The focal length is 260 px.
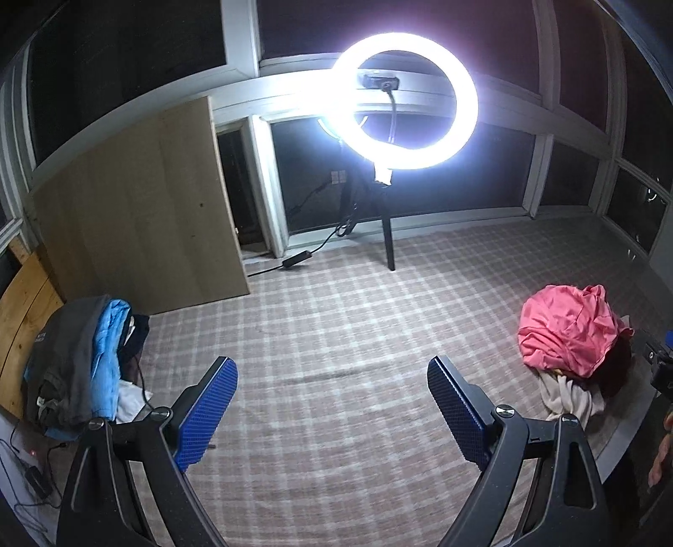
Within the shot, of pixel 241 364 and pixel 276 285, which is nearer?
pixel 241 364

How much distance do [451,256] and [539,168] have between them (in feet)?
1.767

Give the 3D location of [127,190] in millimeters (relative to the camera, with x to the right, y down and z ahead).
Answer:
(-390, -175, 350)

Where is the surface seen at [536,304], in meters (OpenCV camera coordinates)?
(0.365, 0.039, 0.353)

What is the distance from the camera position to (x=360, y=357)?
37.9cm

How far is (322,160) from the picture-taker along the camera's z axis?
1.728 ft

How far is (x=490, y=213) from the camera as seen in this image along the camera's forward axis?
679 mm

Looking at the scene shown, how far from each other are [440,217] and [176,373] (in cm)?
72.4

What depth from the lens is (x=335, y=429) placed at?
0.968ft

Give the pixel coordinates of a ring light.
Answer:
(406, 100)

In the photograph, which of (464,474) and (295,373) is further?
(295,373)

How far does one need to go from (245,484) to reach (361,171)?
0.635m

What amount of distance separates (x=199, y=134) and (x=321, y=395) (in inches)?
18.23

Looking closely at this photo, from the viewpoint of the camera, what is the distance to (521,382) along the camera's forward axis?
0.302 meters

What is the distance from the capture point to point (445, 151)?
0.355 m

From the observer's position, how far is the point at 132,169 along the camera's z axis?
0.336 metres

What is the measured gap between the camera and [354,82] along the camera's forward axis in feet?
1.187
